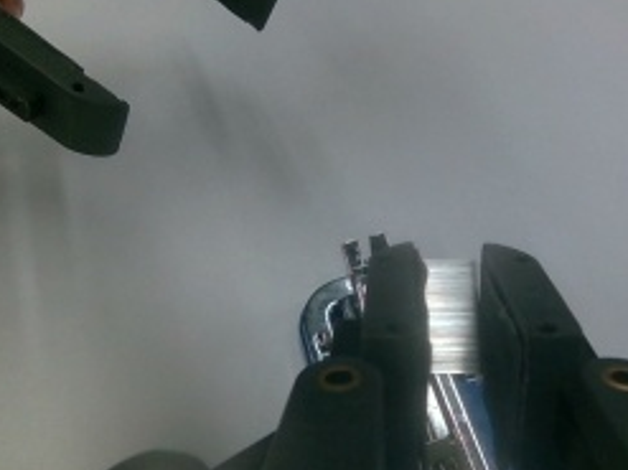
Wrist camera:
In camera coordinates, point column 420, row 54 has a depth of 29 centimeters.
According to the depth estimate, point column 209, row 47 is 33 centimeters from the camera.
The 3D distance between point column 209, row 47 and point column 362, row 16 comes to 9 centimeters.
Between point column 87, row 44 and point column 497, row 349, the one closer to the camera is point column 497, row 349.
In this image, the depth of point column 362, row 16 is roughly 32 centimeters.
